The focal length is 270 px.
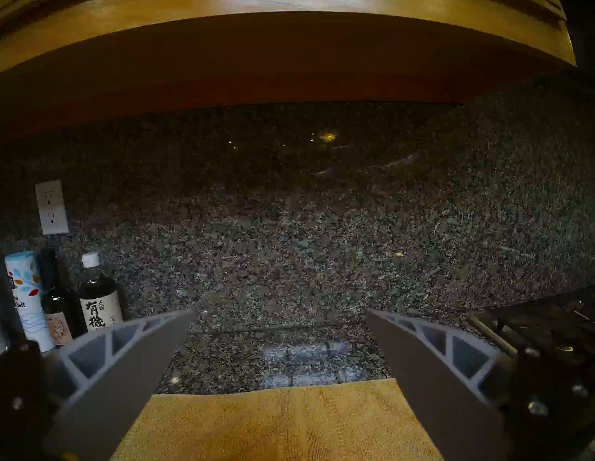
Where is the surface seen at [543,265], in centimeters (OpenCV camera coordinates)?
(63.6, 8.5, 61.7)

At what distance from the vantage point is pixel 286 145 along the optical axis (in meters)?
0.504

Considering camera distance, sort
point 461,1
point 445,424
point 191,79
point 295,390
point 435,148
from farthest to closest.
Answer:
point 435,148
point 295,390
point 191,79
point 461,1
point 445,424

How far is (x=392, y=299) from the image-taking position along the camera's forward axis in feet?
1.905

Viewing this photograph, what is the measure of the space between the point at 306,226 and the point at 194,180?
0.763ft

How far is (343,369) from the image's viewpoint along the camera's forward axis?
1.425 feet

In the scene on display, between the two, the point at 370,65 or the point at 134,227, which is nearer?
the point at 370,65

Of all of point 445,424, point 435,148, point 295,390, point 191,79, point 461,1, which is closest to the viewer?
point 445,424

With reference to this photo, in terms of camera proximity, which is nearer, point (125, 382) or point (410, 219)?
point (125, 382)

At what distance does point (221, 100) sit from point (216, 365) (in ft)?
1.531

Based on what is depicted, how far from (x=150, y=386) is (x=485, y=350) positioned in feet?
0.345

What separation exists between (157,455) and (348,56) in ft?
1.767

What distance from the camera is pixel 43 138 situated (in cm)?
44.1

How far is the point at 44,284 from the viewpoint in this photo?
43.6 centimetres

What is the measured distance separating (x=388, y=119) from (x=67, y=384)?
57.8 cm

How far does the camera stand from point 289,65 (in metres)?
0.345

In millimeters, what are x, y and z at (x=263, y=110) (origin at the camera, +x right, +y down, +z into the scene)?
(-61, -223, 490)

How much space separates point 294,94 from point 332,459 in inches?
21.09

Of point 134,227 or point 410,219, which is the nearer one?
point 134,227

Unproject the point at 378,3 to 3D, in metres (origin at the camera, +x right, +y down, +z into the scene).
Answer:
(0.077, -0.208, 0.222)

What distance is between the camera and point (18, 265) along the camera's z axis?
0.409 m

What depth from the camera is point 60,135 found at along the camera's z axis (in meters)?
0.446

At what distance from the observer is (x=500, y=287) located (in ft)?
2.001
